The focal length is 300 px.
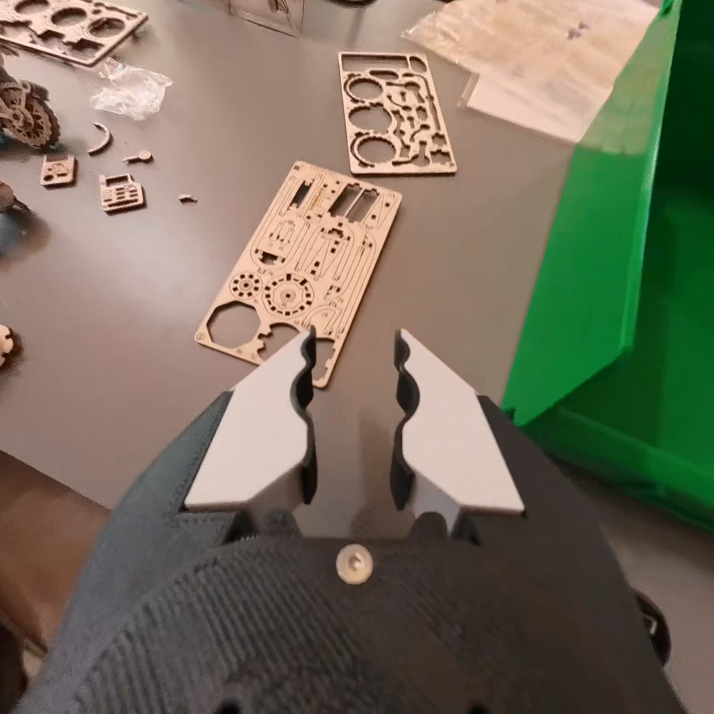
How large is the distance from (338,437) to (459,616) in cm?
13.5

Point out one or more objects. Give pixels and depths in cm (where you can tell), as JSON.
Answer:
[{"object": "clear plastic bag", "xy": [131, 90]}, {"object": "green bin", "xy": [618, 270], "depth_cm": 11.1}, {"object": "partly punched wooden parts sheet", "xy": [305, 266], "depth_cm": 21.1}]

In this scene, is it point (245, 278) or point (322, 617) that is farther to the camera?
point (245, 278)

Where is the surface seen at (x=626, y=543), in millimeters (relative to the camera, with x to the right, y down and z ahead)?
(148, 102, 164)

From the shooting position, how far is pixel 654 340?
0.681 ft

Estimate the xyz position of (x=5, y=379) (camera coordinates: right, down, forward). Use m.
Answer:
(-0.208, 0.013, 0.177)

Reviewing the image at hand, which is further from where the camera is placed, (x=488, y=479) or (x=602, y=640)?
(x=488, y=479)

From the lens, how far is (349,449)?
0.174 meters

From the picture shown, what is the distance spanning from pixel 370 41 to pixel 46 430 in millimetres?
443

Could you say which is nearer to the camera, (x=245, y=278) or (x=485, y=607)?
(x=485, y=607)

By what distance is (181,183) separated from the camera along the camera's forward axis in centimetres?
23.6

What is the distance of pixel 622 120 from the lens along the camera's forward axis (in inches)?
6.88

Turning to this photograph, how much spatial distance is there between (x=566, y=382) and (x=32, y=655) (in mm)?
344

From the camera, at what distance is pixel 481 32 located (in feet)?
1.087

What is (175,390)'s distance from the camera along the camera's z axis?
181 mm

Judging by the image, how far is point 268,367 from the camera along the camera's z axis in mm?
104

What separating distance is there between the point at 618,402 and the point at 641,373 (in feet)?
0.097

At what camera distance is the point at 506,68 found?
1.021 feet
